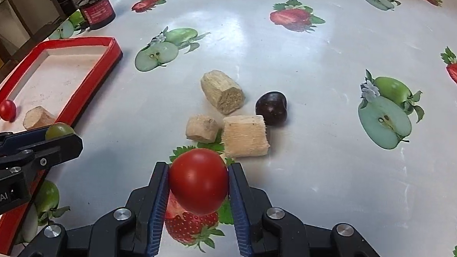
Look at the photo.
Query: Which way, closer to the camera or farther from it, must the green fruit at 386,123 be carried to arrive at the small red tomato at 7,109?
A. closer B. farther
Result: B. farther
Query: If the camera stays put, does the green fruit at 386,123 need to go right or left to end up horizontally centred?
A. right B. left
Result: B. left
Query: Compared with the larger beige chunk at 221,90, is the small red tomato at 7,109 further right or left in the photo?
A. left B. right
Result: A. left
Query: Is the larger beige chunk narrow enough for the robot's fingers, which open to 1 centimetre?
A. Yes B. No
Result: B. No
